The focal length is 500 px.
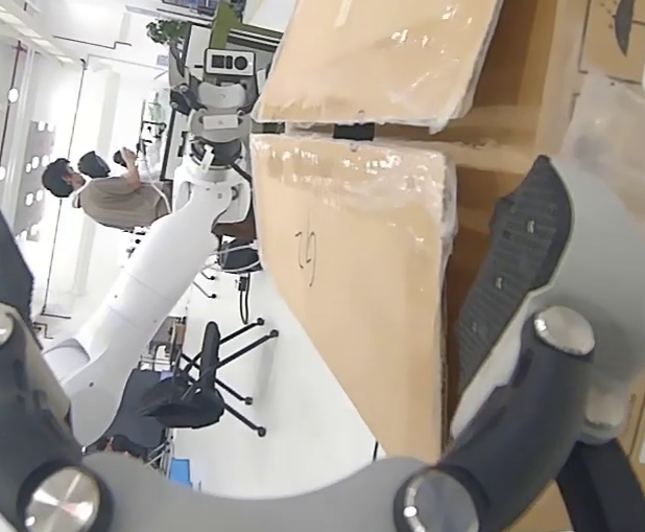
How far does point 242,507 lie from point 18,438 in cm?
3.3

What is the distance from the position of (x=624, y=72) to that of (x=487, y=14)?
41 mm

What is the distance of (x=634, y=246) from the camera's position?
0.084 meters

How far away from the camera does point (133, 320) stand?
63.3 centimetres

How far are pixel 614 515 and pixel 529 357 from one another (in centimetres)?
2.6

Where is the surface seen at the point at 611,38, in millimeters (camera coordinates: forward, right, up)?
(134, 80, 62)

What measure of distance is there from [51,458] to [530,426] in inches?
2.54

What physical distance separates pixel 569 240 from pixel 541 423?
0.028 metres

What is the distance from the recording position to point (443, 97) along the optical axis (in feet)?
0.472

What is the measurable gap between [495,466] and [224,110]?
1.691 feet

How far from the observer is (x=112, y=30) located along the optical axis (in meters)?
5.945

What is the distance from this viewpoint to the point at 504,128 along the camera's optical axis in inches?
5.59

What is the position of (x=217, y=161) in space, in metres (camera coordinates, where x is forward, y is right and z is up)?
(0.569, -0.127, 0.120)

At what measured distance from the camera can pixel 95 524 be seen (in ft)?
0.205

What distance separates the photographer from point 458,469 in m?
0.071

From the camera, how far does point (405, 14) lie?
0.179 m

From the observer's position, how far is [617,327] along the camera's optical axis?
3.24 inches

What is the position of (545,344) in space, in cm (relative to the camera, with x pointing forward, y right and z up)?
(7.7, 3.1, -1.1)
